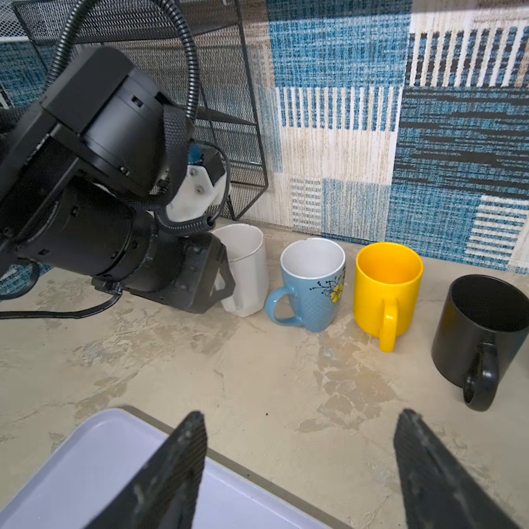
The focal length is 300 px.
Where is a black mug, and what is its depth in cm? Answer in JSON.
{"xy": [469, 320], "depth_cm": 29.7}
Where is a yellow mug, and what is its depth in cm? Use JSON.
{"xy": [389, 265], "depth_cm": 40.9}
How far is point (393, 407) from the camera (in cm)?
33.6
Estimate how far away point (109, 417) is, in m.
0.346
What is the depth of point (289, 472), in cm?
29.5
